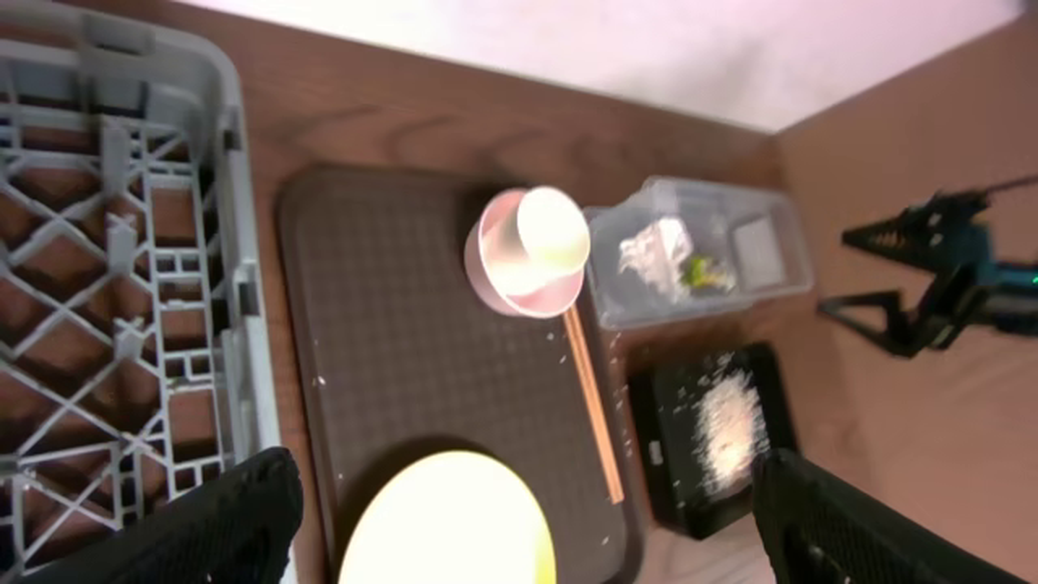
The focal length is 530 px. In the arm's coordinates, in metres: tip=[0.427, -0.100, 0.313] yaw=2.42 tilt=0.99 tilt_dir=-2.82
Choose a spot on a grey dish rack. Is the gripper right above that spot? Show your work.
Grey dish rack: pixel (138, 407)
Where the gripper would land: (217, 481)
Offset right in the picture ≈ -0.051 m
Offset up in the picture ≈ 0.041 m
Picture right, in the arm's axes = (cos(yaw), sin(yaw)) = (cos(2.42), sin(2.42)) = (-0.751, 0.661)
Picture up, in the arm's axes = (-sin(yaw), cos(yaw)) = (-0.661, -0.751)
Move = offset right × picture right + offset up × picture up = -0.051 × (-0.751, 0.661) + 0.041 × (-0.661, -0.751) = (0.011, -0.065) m
New position = tip + move = (0.427, -0.100) + (0.011, -0.065) = (0.438, -0.165) m
Distance to move = √(0.011² + (-0.065)²) = 0.066 m
Lined up (within 0.02 m)? 0.066 ≥ 0.02, so no
